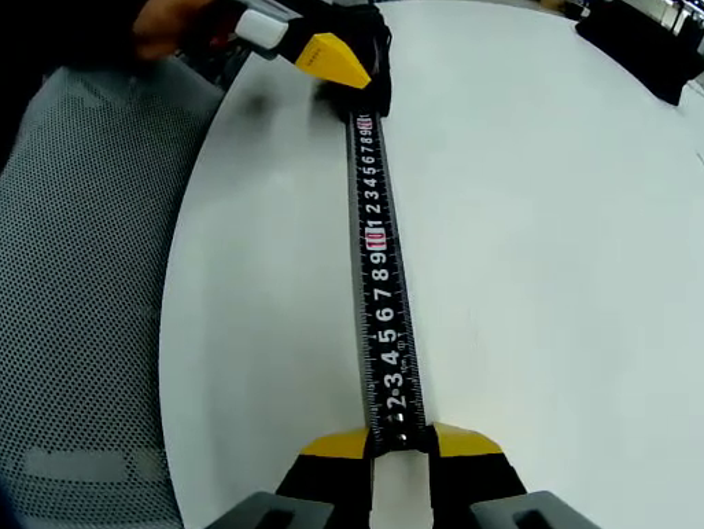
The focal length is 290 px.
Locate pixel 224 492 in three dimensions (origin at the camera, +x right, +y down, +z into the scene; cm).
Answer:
(-7.9, 12.4, 11.6)

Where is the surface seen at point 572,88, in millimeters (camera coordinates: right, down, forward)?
(220, -197, 200)

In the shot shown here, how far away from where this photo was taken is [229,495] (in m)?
0.12

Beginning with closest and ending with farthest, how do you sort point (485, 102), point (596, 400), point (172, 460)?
point (596, 400) → point (172, 460) → point (485, 102)

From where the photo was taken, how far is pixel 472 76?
0.718 ft

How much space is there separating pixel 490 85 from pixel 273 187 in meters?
0.21

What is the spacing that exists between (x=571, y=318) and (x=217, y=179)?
263mm

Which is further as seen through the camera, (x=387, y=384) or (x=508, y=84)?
(x=508, y=84)

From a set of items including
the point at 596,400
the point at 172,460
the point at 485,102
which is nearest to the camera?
the point at 596,400

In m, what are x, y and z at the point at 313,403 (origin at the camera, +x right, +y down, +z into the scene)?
(-0.020, 0.066, 0.130)

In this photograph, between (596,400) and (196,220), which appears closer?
(596,400)

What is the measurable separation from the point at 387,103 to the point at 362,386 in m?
0.19

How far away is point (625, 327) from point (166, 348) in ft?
0.93

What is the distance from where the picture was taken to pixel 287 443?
0.12 meters

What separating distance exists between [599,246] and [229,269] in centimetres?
23.0

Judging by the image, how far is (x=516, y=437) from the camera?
0.10m

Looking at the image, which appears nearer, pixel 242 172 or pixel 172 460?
pixel 172 460

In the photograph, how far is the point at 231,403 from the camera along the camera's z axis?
138 millimetres

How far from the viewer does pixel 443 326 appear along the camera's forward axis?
13.3 cm

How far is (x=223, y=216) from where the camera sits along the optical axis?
0.19 metres

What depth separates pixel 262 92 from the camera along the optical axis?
0.872ft

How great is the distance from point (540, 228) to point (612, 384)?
0.10 metres

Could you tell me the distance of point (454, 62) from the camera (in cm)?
23.4
